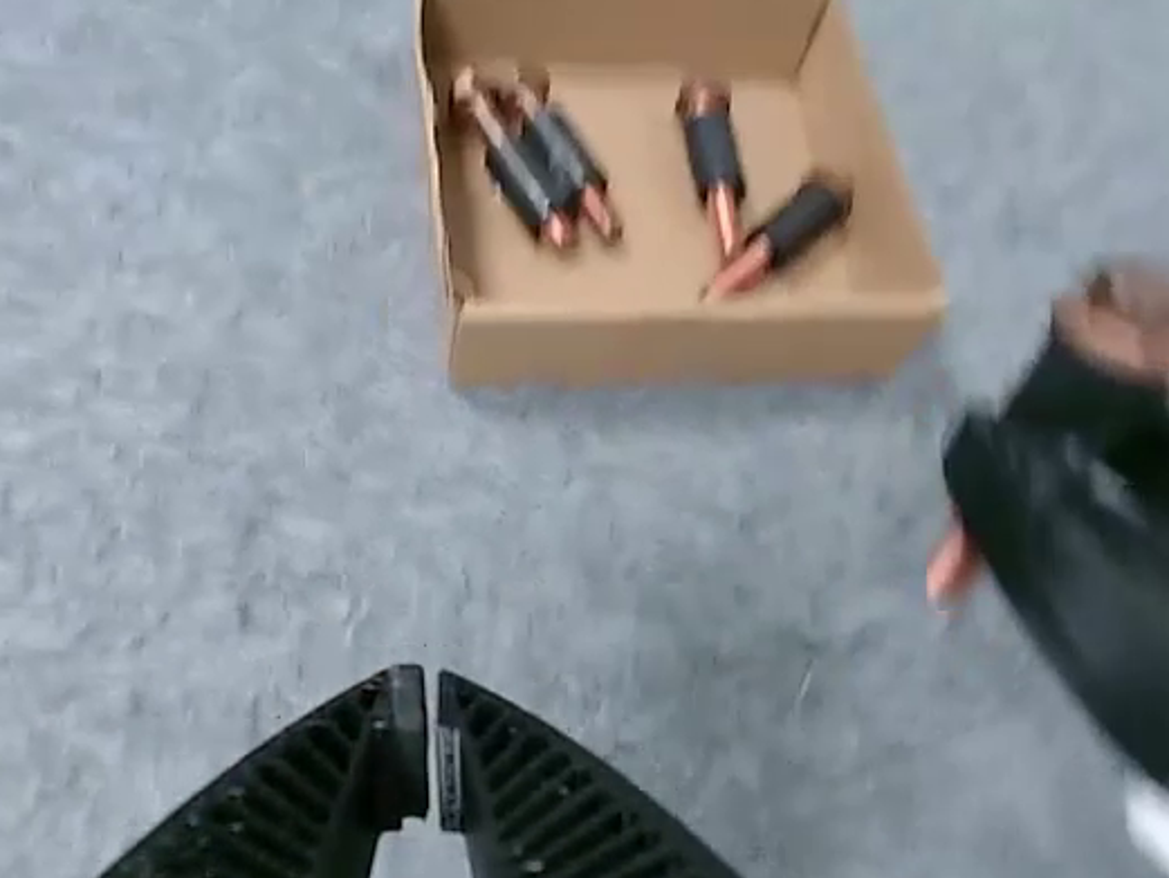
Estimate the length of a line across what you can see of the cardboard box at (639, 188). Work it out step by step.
Actual size: about 15.4 cm
Edge pixels: (433, 195), (902, 180)
Apparent size = sqrt((902 - 433)^2 + (195 - 180)^2) = 469 px
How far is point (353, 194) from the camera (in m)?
0.361
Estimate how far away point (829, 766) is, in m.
0.276
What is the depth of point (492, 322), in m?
0.294
